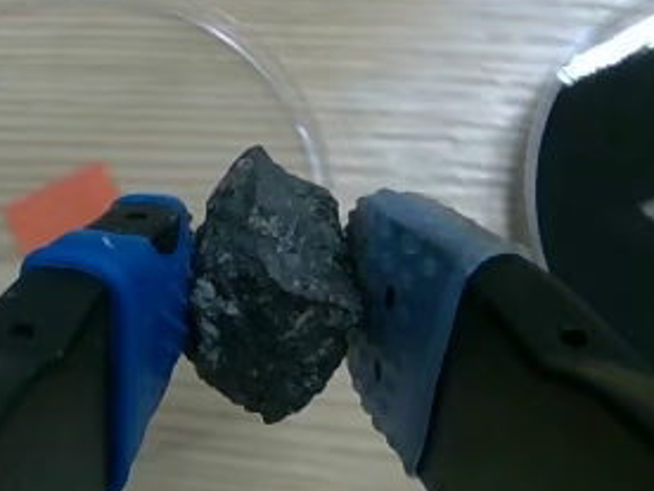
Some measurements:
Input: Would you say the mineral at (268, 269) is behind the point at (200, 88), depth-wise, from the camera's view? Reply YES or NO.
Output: NO
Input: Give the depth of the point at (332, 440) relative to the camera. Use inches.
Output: That's 6.7 in.
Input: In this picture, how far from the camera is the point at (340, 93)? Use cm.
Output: 18.5 cm.
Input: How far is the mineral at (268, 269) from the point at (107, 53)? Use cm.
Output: Best guess: 7.7 cm.
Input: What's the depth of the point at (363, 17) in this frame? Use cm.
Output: 18.9 cm, roughly.
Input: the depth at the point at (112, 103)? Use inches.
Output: Roughly 7.1 in from the viewpoint.
